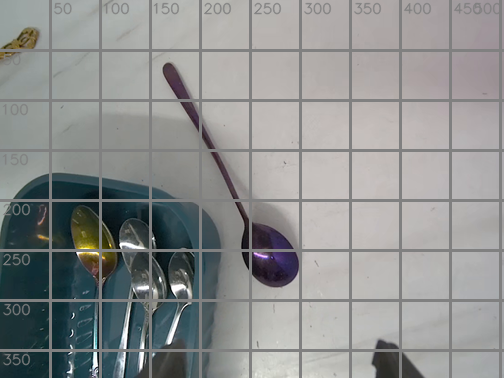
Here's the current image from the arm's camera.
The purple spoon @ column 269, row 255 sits 15 centimeters from the gripper's fingertips.
